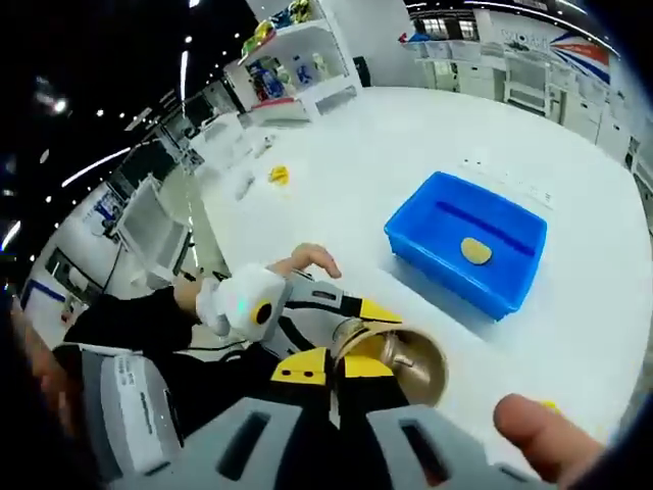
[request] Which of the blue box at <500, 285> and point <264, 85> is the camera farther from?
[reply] Point <264, 85>
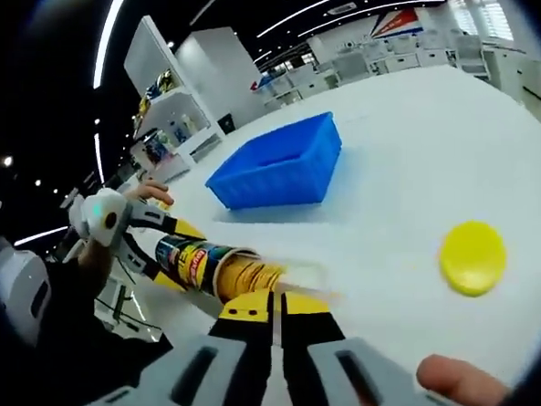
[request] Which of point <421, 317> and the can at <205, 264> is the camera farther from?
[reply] The can at <205, 264>
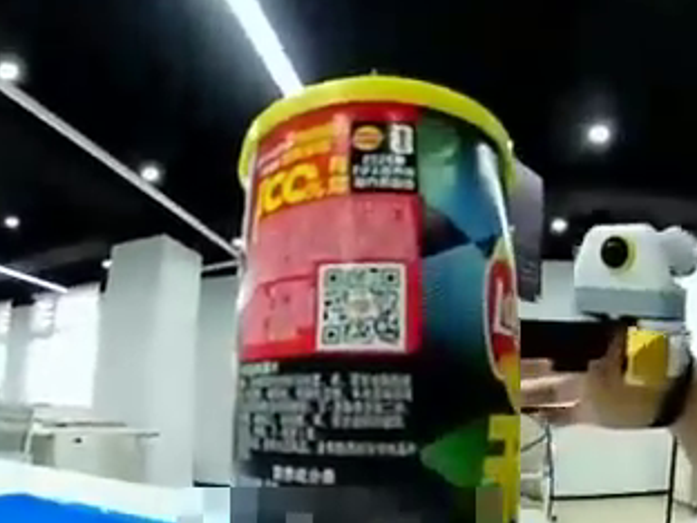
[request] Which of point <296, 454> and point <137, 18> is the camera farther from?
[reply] Point <137, 18>
